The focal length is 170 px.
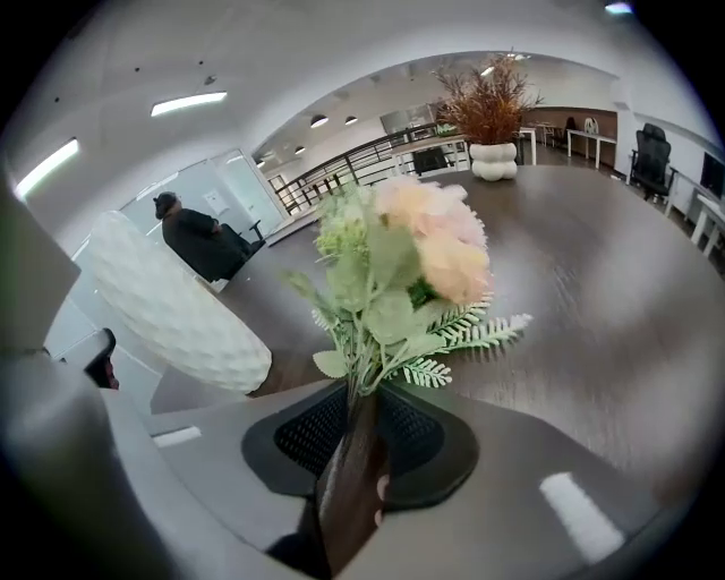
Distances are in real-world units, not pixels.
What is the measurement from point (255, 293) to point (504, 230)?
446mm

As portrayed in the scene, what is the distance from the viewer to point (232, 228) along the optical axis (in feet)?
8.831

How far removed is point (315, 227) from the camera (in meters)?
0.470

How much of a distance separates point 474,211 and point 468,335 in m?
0.234

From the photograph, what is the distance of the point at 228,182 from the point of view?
248.9cm

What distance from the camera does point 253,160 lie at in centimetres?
287.9

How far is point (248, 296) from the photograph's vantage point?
1.107 feet

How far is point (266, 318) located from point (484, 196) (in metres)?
0.436

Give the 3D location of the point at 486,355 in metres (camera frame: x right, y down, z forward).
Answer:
(0.076, 0.037, 0.088)

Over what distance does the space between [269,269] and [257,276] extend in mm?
36

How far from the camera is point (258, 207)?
3191 millimetres

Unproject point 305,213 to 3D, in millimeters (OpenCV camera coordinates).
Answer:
(-190, -271, 519)

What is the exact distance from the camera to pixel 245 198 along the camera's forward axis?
113.23 inches

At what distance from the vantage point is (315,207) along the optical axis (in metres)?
0.508

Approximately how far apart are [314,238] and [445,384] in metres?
0.403

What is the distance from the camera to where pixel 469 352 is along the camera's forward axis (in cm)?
9.5

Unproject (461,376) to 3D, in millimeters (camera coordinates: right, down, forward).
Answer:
(59, 48, 88)
